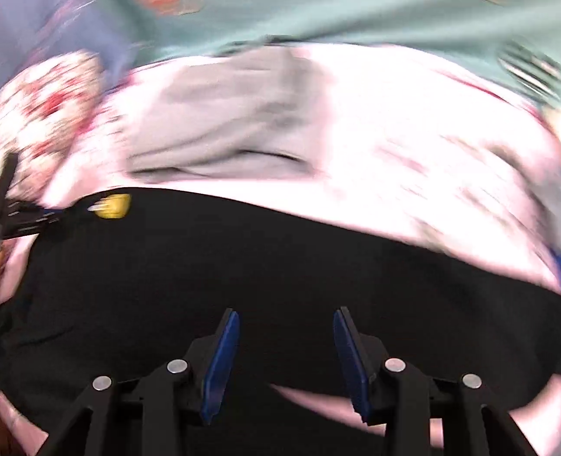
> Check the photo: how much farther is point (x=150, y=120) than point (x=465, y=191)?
That's about 5.7 cm.
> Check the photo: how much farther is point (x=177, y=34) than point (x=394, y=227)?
That's about 23.5 cm.
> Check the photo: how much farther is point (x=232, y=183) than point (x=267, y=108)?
That's about 5.2 cm.
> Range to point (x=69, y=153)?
I'd estimate 44.3 cm.
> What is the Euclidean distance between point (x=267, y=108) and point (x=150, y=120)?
I get 17.3 cm.
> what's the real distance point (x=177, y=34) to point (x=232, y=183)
49.3 cm or so.
